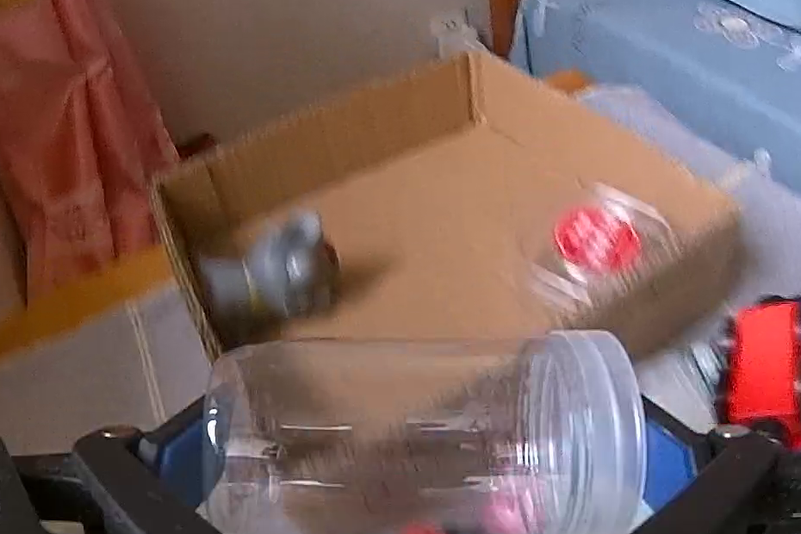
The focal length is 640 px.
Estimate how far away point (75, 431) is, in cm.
32.1
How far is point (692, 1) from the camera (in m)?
0.960
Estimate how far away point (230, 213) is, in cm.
42.0
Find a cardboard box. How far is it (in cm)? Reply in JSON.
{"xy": [432, 176], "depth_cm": 44.9}
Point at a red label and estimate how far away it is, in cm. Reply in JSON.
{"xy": [599, 242], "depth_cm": 31.6}
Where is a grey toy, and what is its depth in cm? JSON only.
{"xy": [288, 273], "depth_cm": 32.1}
